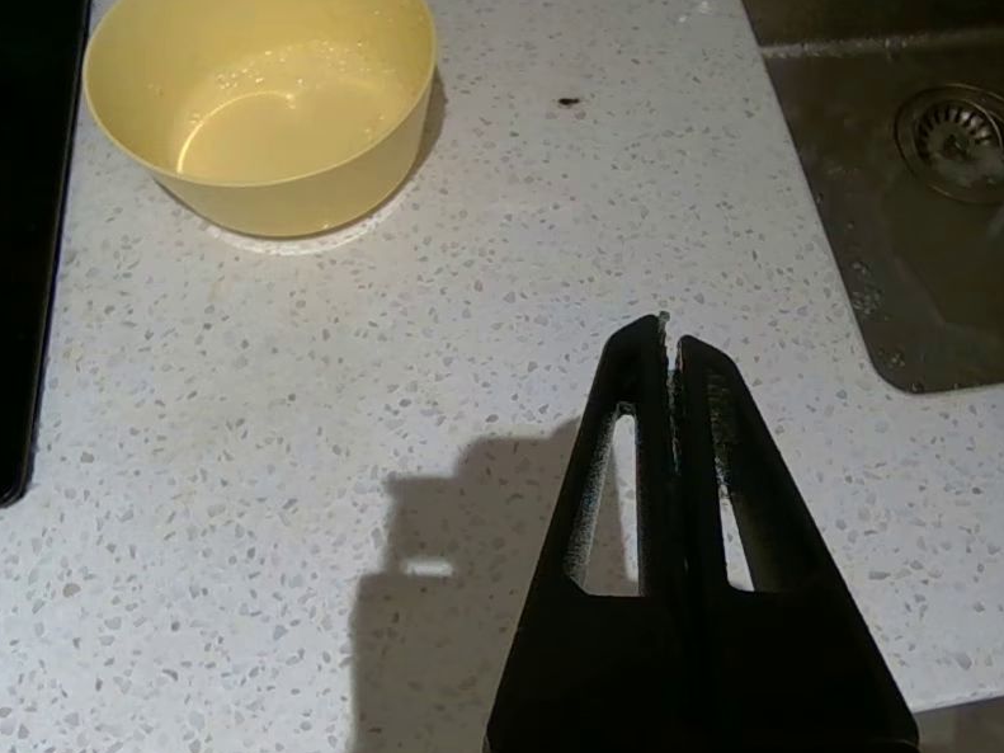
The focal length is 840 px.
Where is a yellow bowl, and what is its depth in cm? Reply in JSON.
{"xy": [259, 83], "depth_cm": 34.8}
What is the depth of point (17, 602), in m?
0.257
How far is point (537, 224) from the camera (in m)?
0.327
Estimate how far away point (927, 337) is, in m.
0.564
